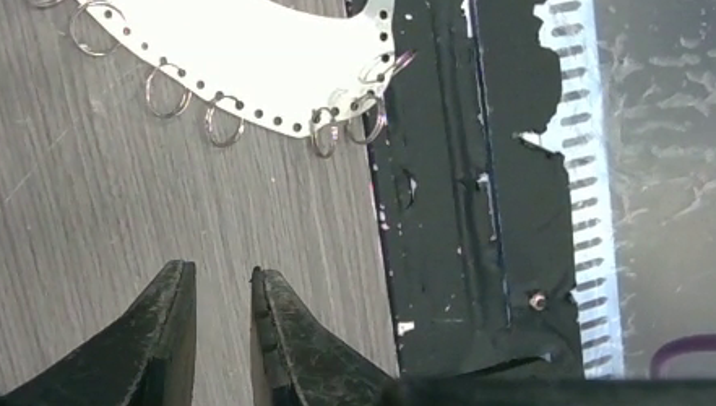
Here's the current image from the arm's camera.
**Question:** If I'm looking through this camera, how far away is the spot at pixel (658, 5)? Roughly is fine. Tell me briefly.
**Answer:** 38 centimeters.

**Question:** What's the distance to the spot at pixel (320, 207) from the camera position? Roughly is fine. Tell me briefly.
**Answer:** I'd estimate 33 centimeters.

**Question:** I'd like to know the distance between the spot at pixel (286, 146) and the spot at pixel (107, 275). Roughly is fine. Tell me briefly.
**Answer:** Around 10 centimeters.

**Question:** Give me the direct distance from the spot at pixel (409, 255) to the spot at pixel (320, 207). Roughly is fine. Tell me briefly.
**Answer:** It's about 5 centimeters.

